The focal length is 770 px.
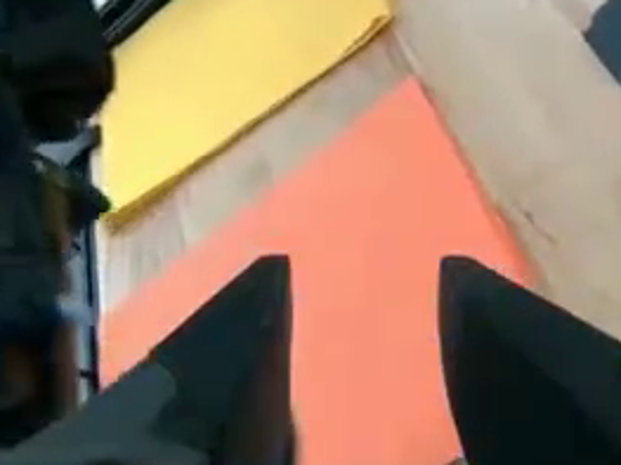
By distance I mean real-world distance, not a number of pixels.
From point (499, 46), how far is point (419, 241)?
5.27 inches

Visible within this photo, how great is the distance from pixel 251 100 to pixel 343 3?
10.4 cm

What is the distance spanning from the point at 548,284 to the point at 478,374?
1.004 ft

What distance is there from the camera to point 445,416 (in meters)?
0.388

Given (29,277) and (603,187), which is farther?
(603,187)

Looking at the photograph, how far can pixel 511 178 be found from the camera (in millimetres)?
420

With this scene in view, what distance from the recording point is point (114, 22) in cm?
79.3

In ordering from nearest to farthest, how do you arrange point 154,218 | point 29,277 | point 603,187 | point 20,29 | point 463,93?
point 29,277 → point 20,29 → point 603,187 → point 463,93 → point 154,218

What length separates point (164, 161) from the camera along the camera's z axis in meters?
0.641

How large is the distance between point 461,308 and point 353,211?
0.391 metres

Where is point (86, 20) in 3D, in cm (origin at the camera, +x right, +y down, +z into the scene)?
(-8.8, -8.3, 29.3)

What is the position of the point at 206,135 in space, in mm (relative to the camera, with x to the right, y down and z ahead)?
(-85, -80, 620)

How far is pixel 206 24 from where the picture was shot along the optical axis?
700mm

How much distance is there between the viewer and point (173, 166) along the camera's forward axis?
0.631 metres

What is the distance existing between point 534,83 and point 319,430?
0.230 meters

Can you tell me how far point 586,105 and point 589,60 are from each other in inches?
1.17

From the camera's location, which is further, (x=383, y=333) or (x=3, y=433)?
(x=383, y=333)

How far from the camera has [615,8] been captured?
1.379 feet

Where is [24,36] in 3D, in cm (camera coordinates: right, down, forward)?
(-10.3, -7.1, 27.0)

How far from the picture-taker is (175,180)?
625 millimetres

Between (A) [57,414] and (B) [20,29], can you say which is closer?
(A) [57,414]

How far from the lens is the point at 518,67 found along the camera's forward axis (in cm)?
44.9

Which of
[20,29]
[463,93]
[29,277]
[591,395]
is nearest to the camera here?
[591,395]
